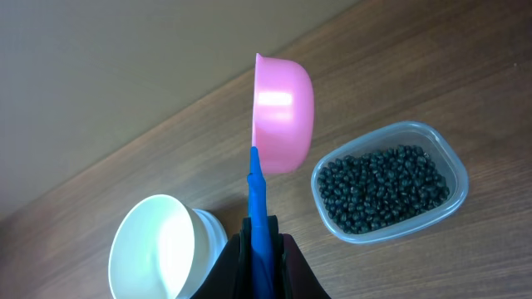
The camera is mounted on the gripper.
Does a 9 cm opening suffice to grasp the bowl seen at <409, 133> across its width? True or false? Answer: False.
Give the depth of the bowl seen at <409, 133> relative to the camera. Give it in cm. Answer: 32.4
